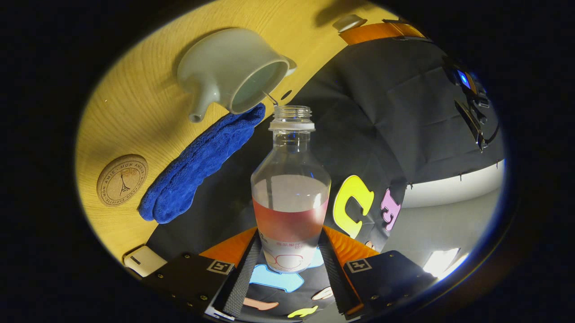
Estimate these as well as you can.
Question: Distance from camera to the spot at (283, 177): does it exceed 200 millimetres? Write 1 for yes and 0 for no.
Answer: 0

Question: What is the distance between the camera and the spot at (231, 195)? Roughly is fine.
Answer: 45 centimetres

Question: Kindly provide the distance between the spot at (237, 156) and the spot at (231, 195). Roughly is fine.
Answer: 16 centimetres

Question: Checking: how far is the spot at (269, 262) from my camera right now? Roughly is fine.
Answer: 12 centimetres

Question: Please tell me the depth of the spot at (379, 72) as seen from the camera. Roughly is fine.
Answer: 48 centimetres

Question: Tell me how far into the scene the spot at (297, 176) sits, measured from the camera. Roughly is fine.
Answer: 9 centimetres

